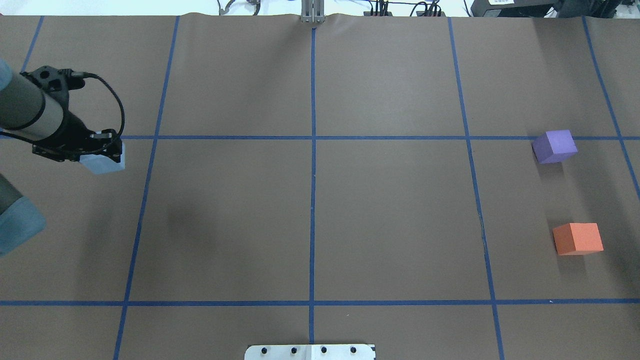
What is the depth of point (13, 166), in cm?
85.7
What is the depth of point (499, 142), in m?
0.902
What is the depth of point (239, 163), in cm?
87.4
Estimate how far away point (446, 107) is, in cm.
93.6
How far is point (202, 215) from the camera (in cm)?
82.5
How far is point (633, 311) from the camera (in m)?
0.764
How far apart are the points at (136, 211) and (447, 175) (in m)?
0.753
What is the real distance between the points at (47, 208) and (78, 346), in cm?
33.0
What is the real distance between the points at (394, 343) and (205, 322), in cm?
40.2
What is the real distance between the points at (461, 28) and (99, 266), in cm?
113.8
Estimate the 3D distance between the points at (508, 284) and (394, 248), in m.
0.263
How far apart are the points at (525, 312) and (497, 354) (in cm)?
11.2
